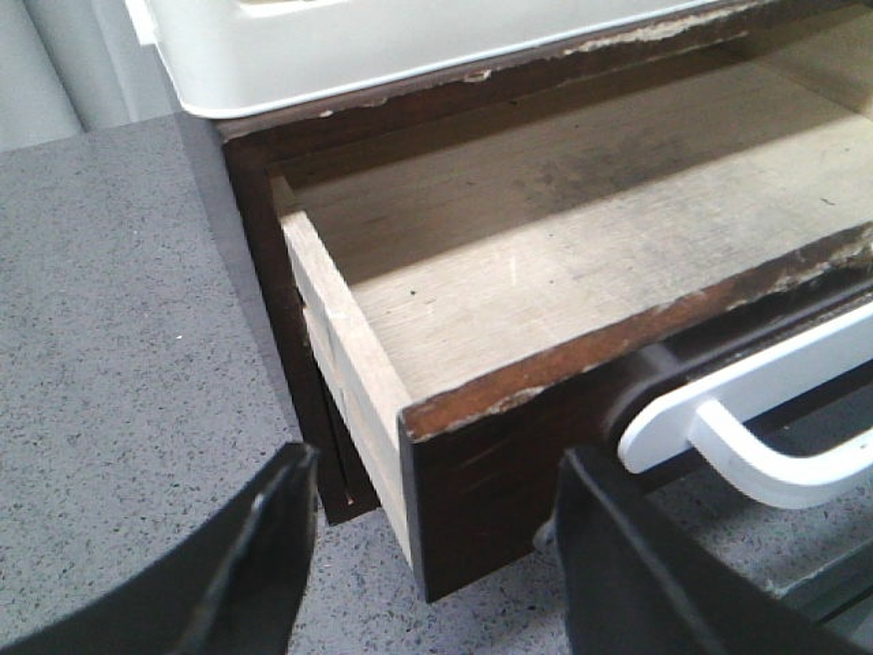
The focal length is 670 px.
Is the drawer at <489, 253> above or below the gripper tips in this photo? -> In the photo, the drawer at <489, 253> is above the gripper tips.
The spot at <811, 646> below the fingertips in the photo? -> Yes.
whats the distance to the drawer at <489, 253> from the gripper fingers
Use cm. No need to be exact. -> Something like 19cm.
